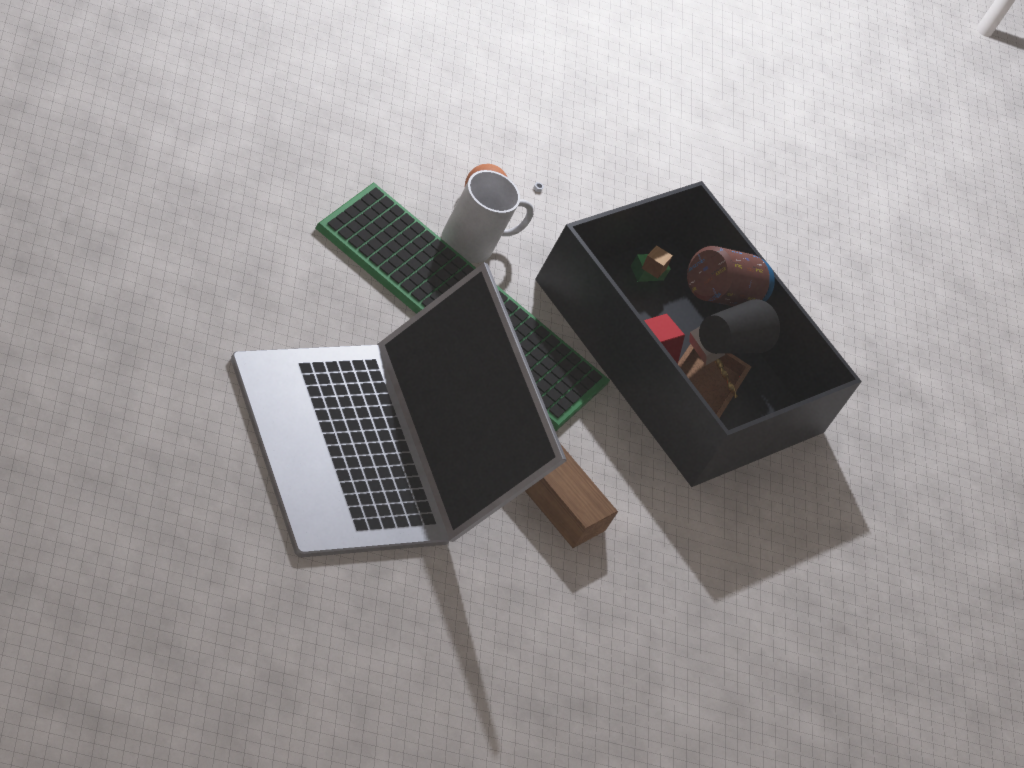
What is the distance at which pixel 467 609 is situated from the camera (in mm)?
3347

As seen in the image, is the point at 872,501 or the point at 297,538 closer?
the point at 297,538

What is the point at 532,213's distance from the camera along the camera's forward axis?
3.714 m

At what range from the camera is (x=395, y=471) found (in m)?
3.425

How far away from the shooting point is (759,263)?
3714mm

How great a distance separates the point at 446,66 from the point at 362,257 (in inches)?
17.61

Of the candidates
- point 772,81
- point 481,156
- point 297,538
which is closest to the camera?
point 297,538

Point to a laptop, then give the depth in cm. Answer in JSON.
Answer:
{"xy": [401, 427], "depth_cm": 347.5}

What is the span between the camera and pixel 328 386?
3.472 meters

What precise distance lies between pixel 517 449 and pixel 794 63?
1.154 m

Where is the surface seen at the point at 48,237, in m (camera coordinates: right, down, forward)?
(-0.602, -0.190, 3.475)

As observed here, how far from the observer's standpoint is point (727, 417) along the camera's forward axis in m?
3.710

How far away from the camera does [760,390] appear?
12.355 feet

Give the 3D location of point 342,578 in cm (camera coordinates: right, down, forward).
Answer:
(-20.9, 24.0, 330.7)

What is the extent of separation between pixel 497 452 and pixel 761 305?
0.496 m

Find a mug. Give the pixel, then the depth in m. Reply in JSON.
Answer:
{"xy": [484, 215], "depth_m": 3.648}

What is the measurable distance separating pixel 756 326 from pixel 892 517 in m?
0.338

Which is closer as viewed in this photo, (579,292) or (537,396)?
(537,396)

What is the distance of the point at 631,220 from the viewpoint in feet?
12.344
